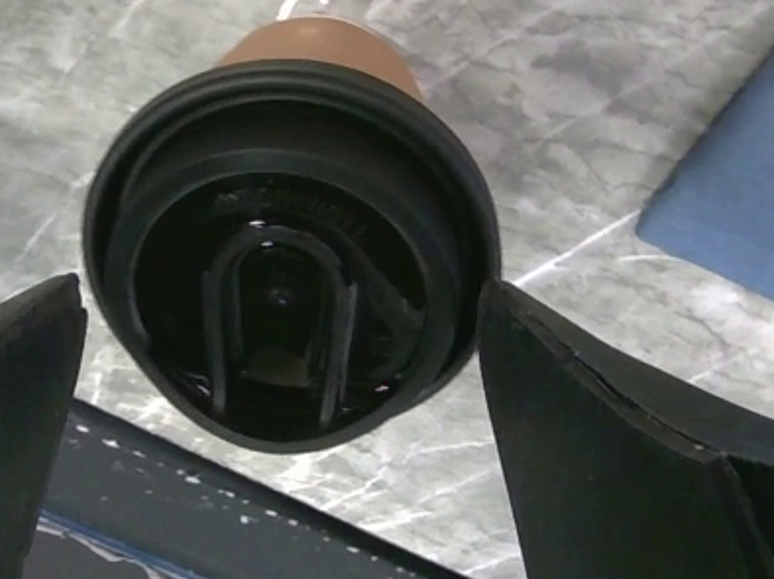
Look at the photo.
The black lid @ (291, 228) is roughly 8 cm across.
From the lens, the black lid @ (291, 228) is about 15 cm away.
